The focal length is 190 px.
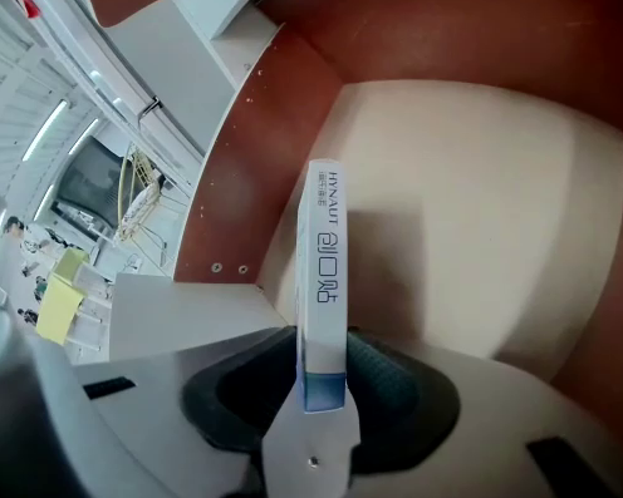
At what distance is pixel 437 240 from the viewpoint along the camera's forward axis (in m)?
0.109

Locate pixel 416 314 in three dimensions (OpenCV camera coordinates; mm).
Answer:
(68, 44, 112)

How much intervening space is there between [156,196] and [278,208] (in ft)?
3.251

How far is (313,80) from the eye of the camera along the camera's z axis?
15.6 cm

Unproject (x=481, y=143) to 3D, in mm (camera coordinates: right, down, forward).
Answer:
(116, -71, 90)

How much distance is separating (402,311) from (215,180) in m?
0.186

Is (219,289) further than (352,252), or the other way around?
(219,289)

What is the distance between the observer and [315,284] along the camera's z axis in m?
0.095

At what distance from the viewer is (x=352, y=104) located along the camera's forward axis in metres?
0.165

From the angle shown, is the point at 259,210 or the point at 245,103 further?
the point at 259,210

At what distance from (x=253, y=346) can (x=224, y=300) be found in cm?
12.6

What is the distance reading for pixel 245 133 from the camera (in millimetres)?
150

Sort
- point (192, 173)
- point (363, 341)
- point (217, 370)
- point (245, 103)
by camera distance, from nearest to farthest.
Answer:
point (217, 370)
point (363, 341)
point (245, 103)
point (192, 173)

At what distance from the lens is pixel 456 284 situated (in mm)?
99

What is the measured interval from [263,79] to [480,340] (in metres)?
0.259

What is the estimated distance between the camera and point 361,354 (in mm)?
83

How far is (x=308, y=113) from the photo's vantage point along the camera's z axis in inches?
6.79

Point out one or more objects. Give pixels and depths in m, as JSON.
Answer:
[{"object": "slim box", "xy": [327, 255], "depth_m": 0.096}]
